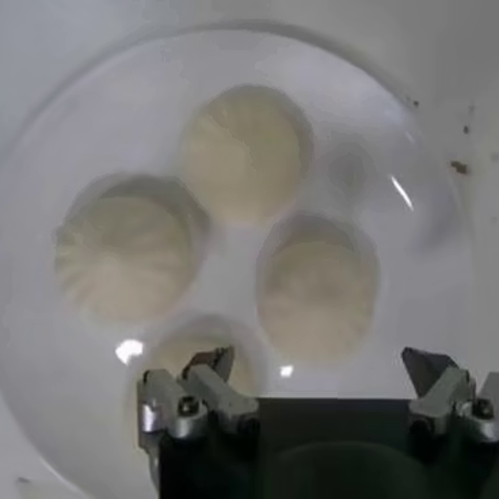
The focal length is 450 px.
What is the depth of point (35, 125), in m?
0.26
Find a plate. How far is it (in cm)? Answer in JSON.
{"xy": [37, 163], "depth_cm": 26.6}
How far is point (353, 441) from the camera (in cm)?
14.4
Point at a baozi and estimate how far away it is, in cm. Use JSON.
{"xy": [246, 132], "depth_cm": 29.7}
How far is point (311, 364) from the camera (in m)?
0.31
